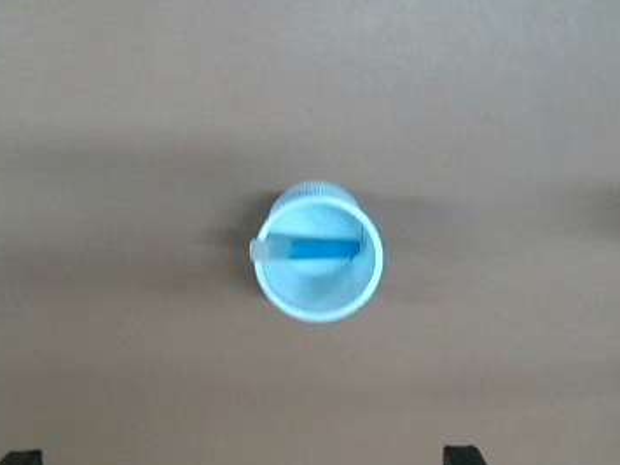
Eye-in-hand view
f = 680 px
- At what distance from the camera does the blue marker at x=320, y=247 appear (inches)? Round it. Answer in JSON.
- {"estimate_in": 22}
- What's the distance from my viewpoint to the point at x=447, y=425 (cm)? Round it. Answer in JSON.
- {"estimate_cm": 61}
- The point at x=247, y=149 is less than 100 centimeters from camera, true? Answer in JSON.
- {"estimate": true}
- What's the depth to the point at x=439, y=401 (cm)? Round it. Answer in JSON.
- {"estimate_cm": 60}
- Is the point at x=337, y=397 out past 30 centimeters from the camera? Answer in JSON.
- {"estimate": true}
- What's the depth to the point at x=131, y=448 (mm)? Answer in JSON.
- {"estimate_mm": 618}
